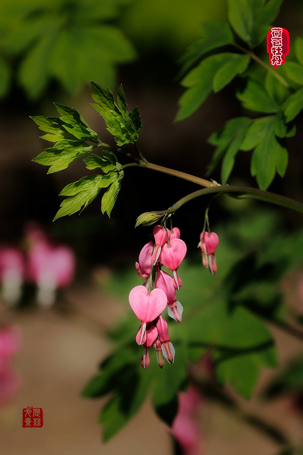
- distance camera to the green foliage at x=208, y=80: 39 centimeters
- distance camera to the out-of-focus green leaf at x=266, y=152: 37 centimeters
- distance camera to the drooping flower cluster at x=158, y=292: 31 centimeters
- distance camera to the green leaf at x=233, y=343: 46 centimeters
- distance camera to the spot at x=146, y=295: 32 centimeters
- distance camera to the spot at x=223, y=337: 46 centimeters
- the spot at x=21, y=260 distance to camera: 68 centimeters
